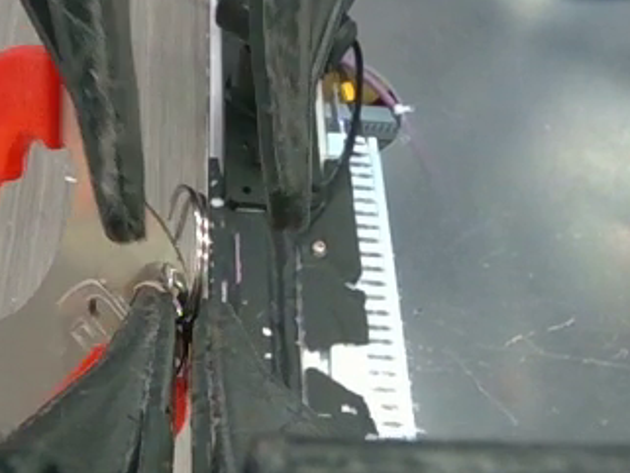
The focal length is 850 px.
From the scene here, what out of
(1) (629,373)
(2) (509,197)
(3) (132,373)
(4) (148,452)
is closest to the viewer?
(4) (148,452)

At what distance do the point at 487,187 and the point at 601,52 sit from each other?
7.89 inches

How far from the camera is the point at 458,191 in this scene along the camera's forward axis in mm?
646

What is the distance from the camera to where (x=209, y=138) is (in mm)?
621

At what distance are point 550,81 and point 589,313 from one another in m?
0.213

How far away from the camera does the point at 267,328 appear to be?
55.1cm

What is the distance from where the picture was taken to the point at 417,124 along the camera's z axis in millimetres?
670

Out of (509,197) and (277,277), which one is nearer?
(277,277)

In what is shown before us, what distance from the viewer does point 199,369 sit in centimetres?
10.7

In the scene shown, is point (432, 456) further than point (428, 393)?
No

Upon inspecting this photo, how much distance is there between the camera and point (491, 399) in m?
0.565

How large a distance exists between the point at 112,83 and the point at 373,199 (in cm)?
50.6

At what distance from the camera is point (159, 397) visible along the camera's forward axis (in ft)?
0.316

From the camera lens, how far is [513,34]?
74.8 centimetres

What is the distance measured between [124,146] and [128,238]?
14 millimetres

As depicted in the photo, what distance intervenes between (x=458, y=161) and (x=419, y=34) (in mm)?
130

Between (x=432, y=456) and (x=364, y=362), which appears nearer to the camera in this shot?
(x=432, y=456)

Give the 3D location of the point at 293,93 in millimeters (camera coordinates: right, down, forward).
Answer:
(-4, -21, 126)

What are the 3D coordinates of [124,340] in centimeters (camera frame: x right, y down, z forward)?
(-2.6, 1.4, 11.5)

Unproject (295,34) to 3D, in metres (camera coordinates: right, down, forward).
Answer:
(-0.003, -0.030, 0.124)

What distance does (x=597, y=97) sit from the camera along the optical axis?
0.730 metres

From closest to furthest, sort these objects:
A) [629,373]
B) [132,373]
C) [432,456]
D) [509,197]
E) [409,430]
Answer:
[432,456] < [132,373] < [409,430] < [629,373] < [509,197]

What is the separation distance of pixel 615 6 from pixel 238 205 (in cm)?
42.3
